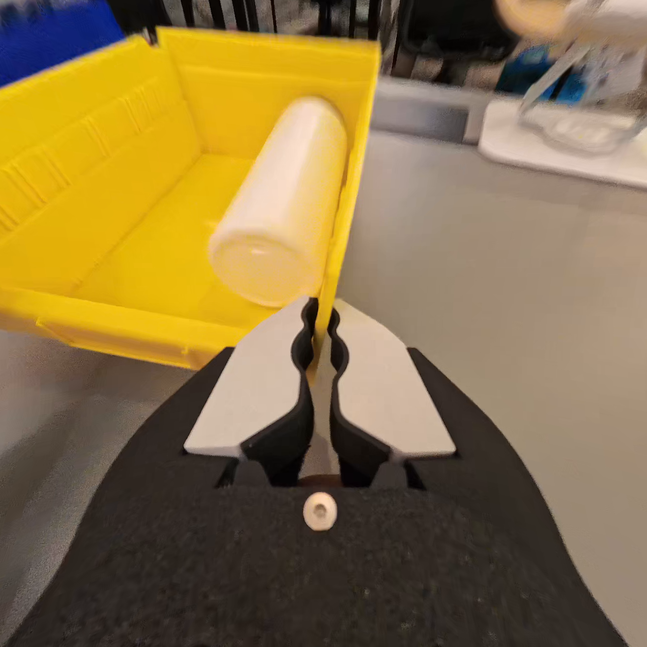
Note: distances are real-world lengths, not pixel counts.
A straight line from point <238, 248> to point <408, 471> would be 13.8 centimetres long.
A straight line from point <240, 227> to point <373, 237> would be 15.1 centimetres long.
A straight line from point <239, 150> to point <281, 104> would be 6.9 centimetres long.
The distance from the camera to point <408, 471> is 6.0 centimetres.
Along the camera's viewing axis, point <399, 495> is 5.2 centimetres out.
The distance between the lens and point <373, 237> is 26.1 centimetres.
